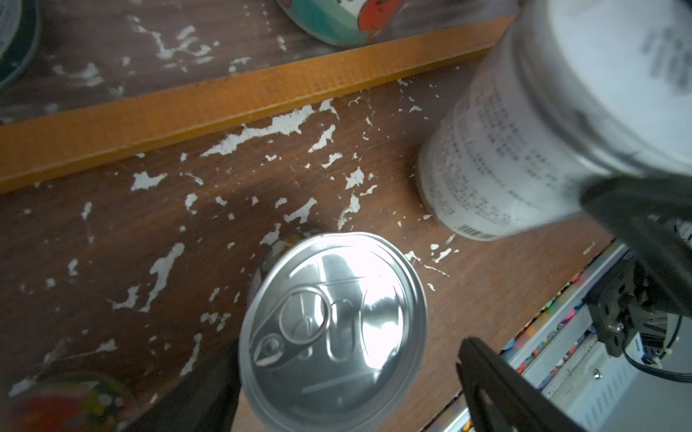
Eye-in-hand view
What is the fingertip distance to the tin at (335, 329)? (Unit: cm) 1.3 cm
